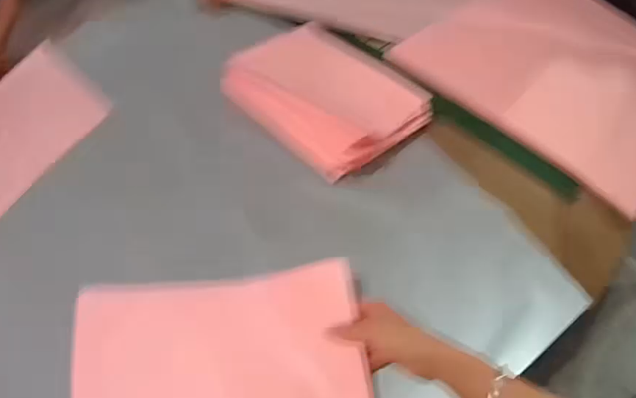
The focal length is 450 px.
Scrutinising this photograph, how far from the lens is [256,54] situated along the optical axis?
2.296 ft

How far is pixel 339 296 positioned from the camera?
472 millimetres

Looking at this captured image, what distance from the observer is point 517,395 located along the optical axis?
13.98 inches

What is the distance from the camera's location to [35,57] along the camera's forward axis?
0.779 metres

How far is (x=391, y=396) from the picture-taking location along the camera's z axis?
0.445 metres

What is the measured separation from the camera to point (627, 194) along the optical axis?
61.3cm

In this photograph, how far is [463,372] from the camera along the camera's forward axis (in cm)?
39.0

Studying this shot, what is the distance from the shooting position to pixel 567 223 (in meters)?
0.571

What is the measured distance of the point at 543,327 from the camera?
0.501 meters
